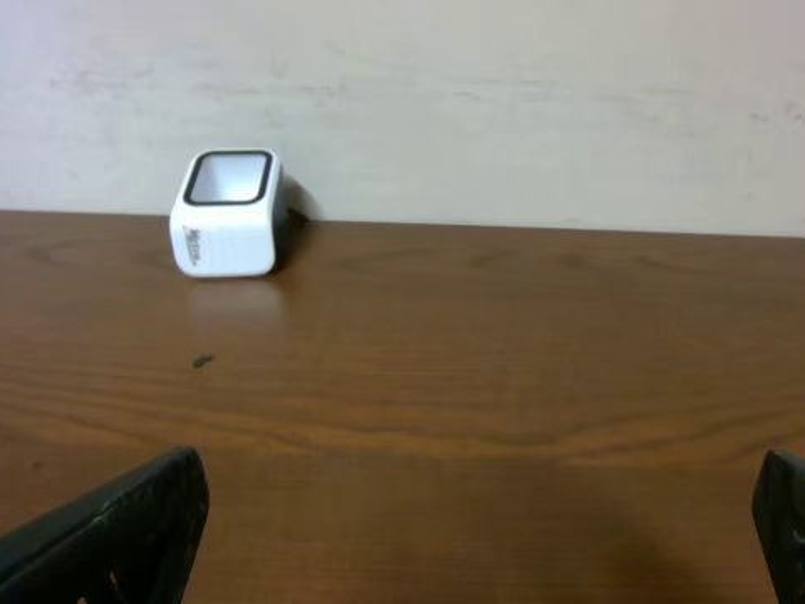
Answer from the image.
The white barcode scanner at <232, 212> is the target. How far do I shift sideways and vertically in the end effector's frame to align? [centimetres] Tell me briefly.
You'd move 21.4 cm left and 5.6 cm down.
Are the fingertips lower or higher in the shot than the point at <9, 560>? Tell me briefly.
In the shot, the fingertips appear higher than the point at <9, 560>.
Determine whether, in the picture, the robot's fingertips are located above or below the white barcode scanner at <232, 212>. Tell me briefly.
In the picture, the robot's fingertips are below the white barcode scanner at <232, 212>.
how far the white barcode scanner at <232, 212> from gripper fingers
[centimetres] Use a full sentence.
Measured at the fingertips, my distance to the white barcode scanner at <232, 212> is 44.8 cm.
